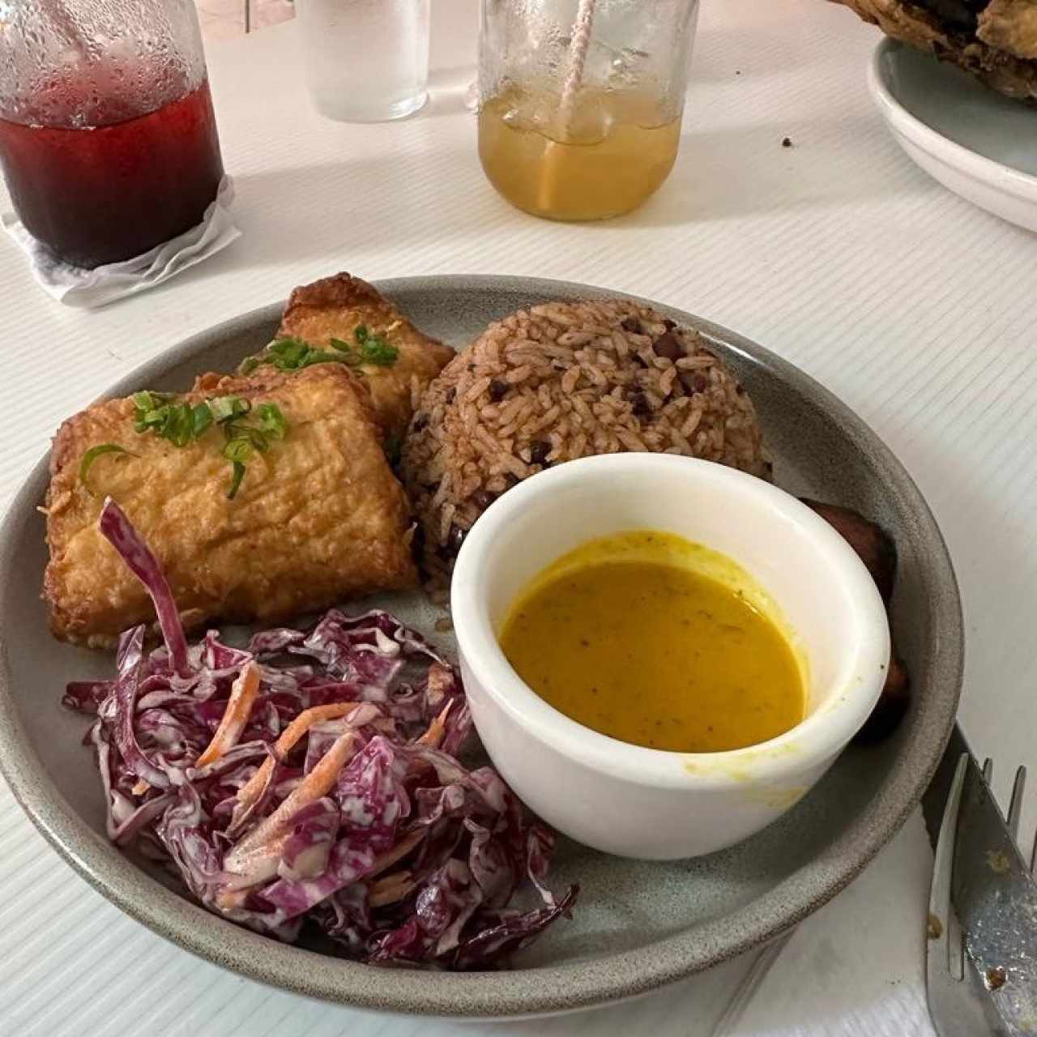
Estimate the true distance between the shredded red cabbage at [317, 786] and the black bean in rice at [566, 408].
13.1cm

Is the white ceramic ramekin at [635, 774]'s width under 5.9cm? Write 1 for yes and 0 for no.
0

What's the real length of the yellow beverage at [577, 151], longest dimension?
7.2cm

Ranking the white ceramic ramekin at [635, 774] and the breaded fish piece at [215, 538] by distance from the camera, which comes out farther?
the breaded fish piece

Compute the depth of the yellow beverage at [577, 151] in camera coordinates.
59.2cm

